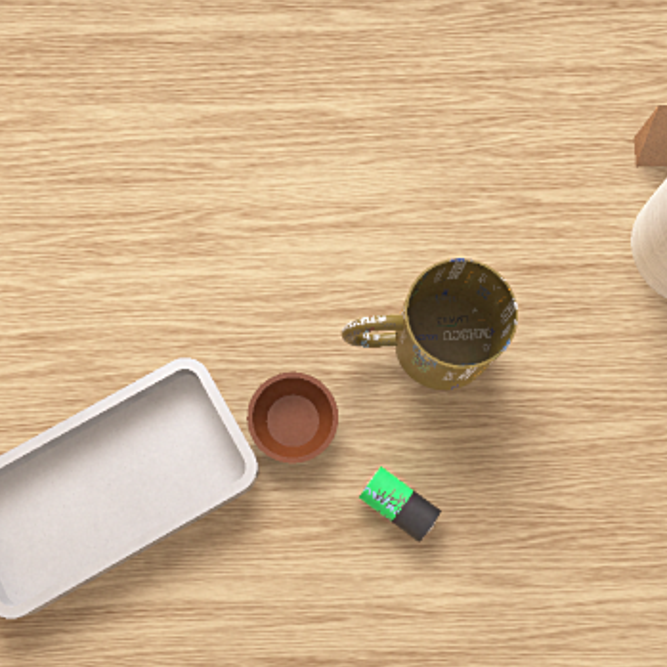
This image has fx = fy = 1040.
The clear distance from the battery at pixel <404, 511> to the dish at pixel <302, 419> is 1.4 inches.
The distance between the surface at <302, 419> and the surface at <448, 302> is 5.2 inches.
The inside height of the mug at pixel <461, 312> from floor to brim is 3.2 inches.
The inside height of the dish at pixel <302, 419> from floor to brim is 0.7 inches.
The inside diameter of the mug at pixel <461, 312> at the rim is 2.7 inches.
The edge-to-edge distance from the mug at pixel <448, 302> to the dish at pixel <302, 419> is 1.3 inches.
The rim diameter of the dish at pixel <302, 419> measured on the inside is 2.2 inches.
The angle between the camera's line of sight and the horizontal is 77°.
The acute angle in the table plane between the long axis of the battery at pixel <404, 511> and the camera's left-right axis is 36°.
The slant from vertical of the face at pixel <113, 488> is 90°.
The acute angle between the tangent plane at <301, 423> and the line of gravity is 90°.
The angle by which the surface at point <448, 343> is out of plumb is 90°.
